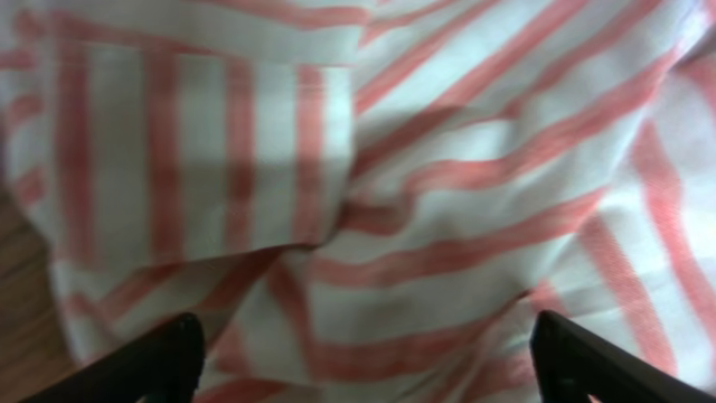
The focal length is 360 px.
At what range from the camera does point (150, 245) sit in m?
0.106

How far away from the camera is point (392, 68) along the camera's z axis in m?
0.136

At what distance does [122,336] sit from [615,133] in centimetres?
16.9

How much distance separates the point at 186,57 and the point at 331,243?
69 mm

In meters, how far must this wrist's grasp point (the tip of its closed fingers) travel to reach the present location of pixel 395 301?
0.013

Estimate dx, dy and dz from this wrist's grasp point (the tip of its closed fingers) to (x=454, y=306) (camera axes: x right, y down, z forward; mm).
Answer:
(27, -5, 5)

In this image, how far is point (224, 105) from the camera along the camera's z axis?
107mm

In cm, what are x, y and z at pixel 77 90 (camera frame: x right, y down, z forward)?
(-7.7, -3.0, 9.7)

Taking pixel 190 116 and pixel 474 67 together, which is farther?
pixel 474 67

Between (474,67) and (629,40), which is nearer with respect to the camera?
(629,40)

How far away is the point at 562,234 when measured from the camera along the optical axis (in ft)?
0.337

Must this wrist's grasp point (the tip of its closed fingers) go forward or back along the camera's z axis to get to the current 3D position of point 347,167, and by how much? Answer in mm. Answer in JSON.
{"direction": "forward", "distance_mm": 25}

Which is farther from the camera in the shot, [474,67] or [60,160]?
[474,67]

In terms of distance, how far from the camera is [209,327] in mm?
120

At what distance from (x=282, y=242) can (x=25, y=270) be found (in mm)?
106

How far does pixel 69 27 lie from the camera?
0.099m

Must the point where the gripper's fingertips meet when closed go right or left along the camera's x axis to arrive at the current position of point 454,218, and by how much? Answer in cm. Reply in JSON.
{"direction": "right", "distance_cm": 2.7}

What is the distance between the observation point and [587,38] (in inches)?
4.63

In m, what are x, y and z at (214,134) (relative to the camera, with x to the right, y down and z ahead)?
(-0.043, -0.020, 0.107)

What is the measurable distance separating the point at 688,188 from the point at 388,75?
10.1cm

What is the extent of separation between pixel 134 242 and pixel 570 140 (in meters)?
0.131

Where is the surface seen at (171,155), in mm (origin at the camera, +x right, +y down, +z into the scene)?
(-55, -14, 105)

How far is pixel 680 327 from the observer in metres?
0.103

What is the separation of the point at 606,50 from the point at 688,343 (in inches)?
3.54

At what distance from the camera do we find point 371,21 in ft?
0.459
